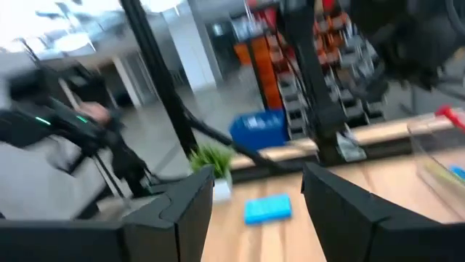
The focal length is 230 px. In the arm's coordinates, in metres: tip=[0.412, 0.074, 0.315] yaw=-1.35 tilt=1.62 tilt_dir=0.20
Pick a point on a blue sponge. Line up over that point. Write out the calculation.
Blue sponge: at (267, 209)
Going straight down, the gripper lands: below the image
Error right in the image ≈ -0.028 m
Error up in the image ≈ 0.346 m
Image right, in the arm's axes = (cos(yaw), sin(yaw)) = (cos(-1.35), sin(-1.35)) = (0.219, -0.976)
Image up, in the arm's axes = (-sin(yaw), cos(yaw)) = (0.976, 0.219)
Move = error right * image right + error up * image up = -0.028 * (0.219, -0.976) + 0.346 * (0.976, 0.219) = (0.332, 0.103) m
Goal = tip + move = (0.412, 0.074) + (0.332, 0.103) = (0.744, 0.177) m
Distance to move = sqrt(0.332^2 + 0.103^2) = 0.348 m
Lined up already (within 0.02 m)? 0.348 >= 0.02, so no
